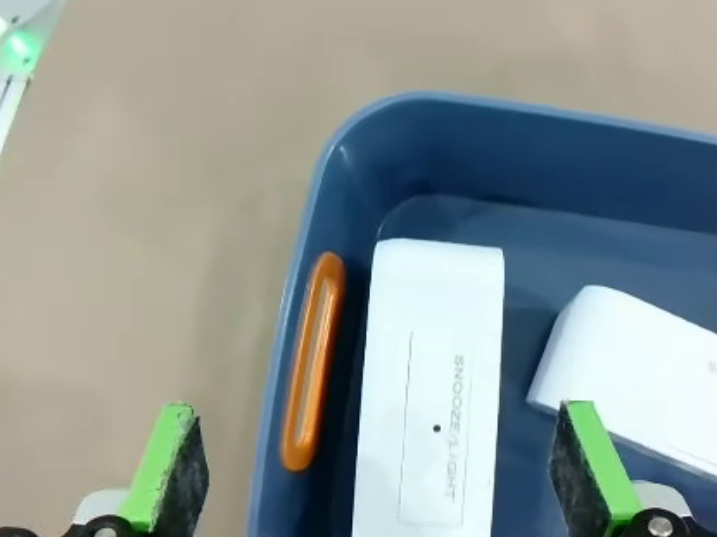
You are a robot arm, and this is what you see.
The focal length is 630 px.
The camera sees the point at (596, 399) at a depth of 19.8 centimetres.
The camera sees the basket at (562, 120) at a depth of 21.2 centimetres.
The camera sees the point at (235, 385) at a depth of 30.4 centimetres.
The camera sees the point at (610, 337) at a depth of 20.2 centimetres.
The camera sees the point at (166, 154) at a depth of 34.2 centimetres.
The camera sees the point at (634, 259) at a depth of 28.1 centimetres.
